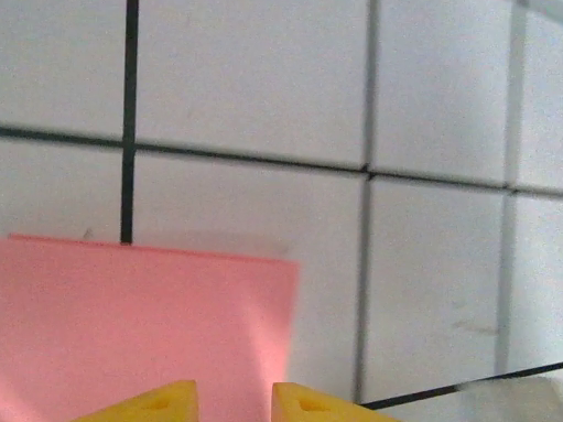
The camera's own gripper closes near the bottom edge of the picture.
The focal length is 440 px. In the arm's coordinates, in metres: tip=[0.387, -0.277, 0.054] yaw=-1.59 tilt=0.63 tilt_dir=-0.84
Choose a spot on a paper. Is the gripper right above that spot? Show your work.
Paper: at (130, 329)
Where the gripper would land: (152, 340)
Gap right in the image: about -0.007 m
Gap up in the image: about 0.005 m
Image right, in the arm's axes = (cos(yaw), sin(yaw)) = (cos(-1.59), sin(-1.59)) = (-0.019, -1.000)
Image up, in the arm's axes = (-sin(yaw), cos(yaw)) = (1.000, -0.019)
Move = gap right * image right + gap up * image up = -0.007 * (-0.019, -1.000) + 0.005 * (1.000, -0.019) = (0.005, 0.007) m
Goal = tip + move = (0.387, -0.277) + (0.005, 0.007) = (0.392, -0.270) m
Length of the move = sqrt(0.005^2 + 0.007^2) = 0.009 m
Lined up (within 0.02 m)? 0.009 < 0.02, so yes
